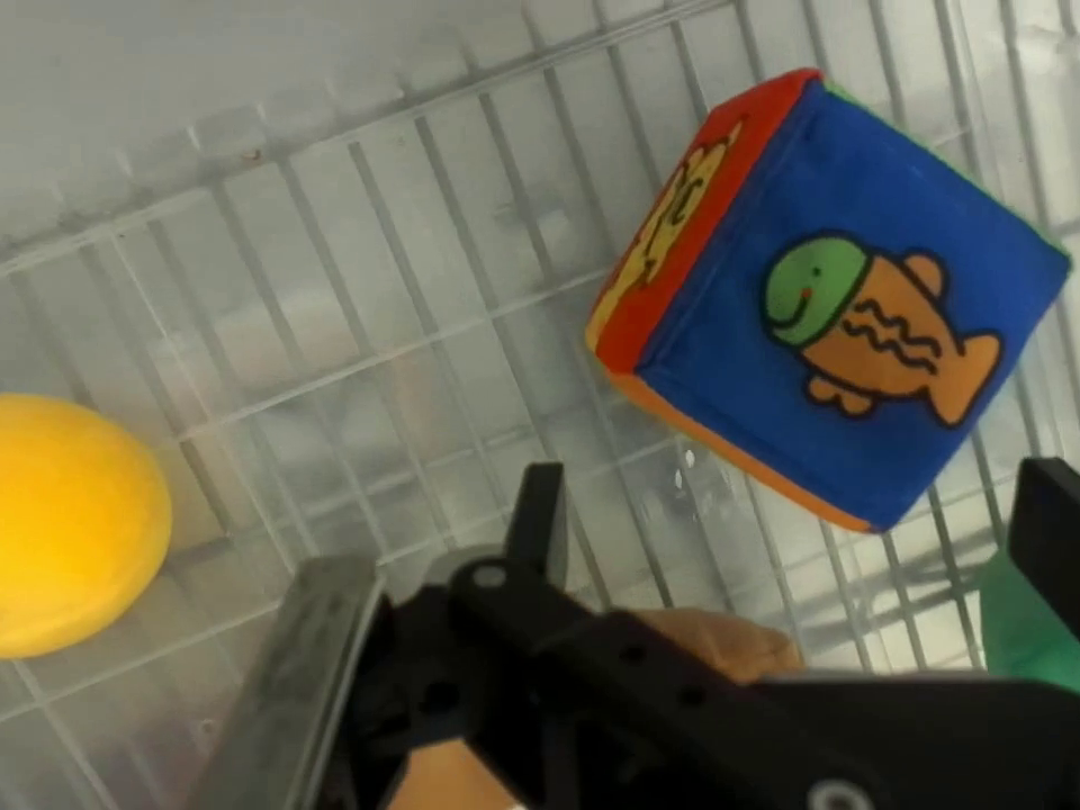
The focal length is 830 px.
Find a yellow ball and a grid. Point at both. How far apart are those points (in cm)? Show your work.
Yellow ball: pixel (47, 498), depth ≈ 19.2 cm
Grid: pixel (303, 296), depth ≈ 24.1 cm
Gap in the image plane ≈ 6.6 cm
Depth gap = 24.1 - 19.2 = 4.9 cm
Distance = √(gap in the image plane² + depth gap²) = √(6.6² + 4.9²) = 8.2 cm
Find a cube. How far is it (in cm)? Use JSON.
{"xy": [833, 288], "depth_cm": 16.8}
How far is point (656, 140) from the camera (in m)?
0.245
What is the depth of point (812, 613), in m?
0.292
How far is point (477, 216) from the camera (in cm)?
24.3
